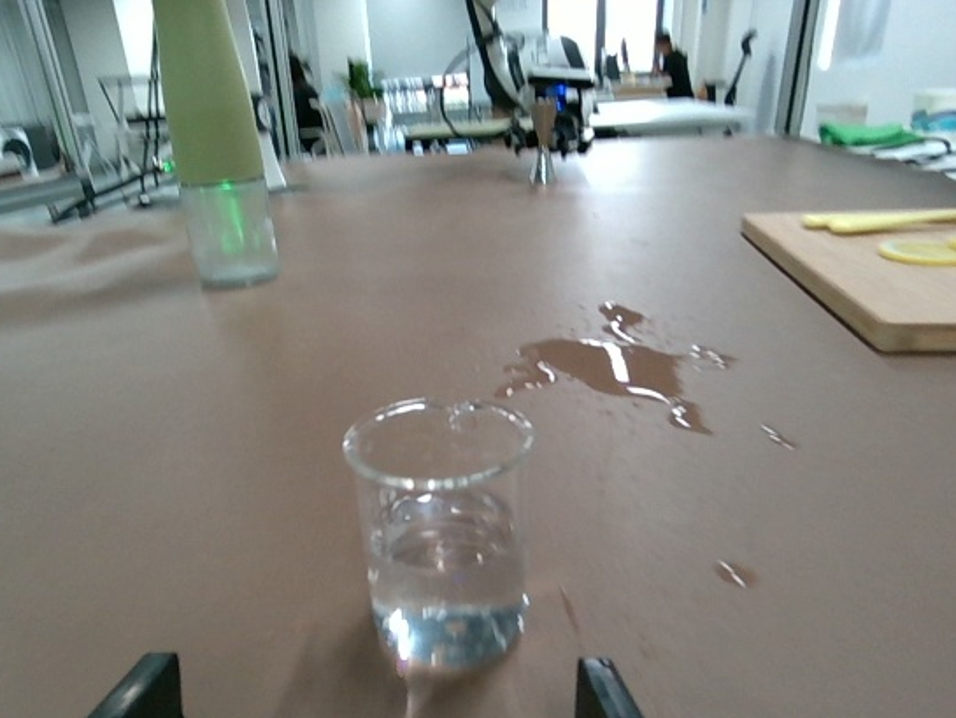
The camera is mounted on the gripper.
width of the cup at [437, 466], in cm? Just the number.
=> 4.7
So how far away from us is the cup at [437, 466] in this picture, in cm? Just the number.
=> 22.8
